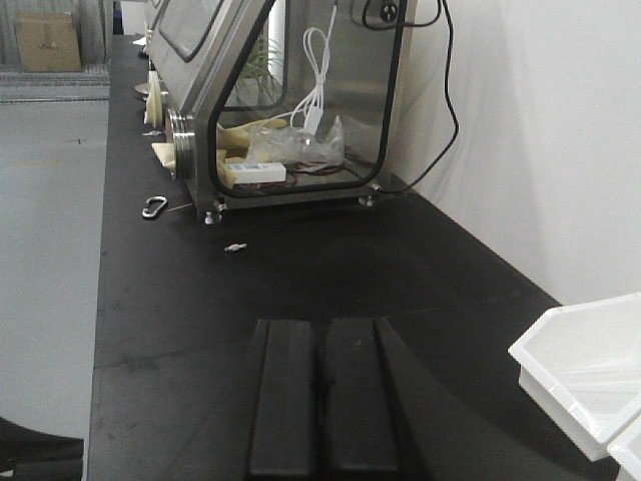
How much distance separates the camera from the carabiner?
=> about 109.0 centimetres
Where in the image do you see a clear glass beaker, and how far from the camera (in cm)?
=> not in frame
Please give distance of the glove box near (x=291, y=100) from the spot at (x=604, y=89).
=> about 73.0 centimetres
